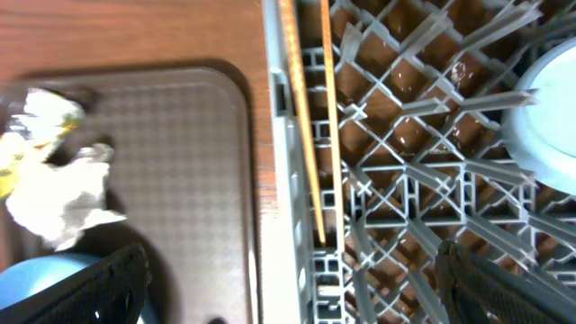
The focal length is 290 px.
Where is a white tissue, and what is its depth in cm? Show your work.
Pixel: (55, 202)
Edge pixels: (56, 167), (78, 239)
Size in pixels = √((78 − 56)² + (239 − 167)²) = 75 px
True size ≈ 8.3 cm
Distance = focal length × true size ÷ size in pixels = 290 × 8.3 ÷ 75 = 32.1 cm
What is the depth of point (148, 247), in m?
0.333
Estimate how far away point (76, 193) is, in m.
0.313
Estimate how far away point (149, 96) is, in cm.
31.3
